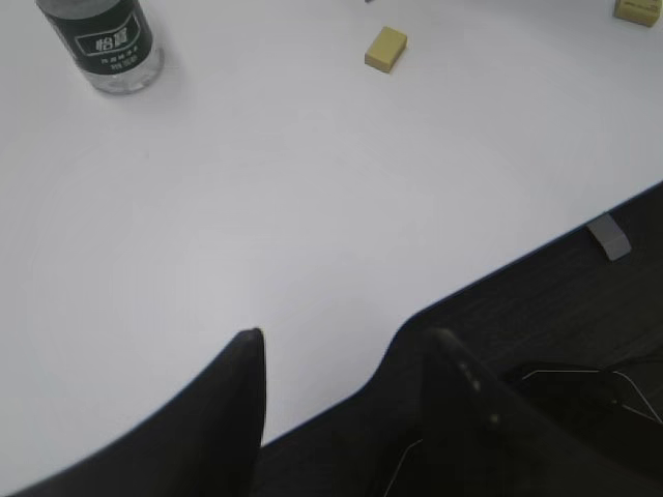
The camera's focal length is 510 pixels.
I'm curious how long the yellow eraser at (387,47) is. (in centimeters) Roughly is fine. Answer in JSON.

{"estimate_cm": 3}

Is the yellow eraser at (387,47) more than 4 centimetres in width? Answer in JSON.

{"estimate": false}

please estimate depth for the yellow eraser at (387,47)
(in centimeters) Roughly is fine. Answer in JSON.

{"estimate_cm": 38}

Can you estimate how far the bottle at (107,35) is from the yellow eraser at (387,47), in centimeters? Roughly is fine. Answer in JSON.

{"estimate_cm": 19}

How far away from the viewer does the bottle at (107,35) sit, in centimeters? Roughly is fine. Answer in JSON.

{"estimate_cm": 32}

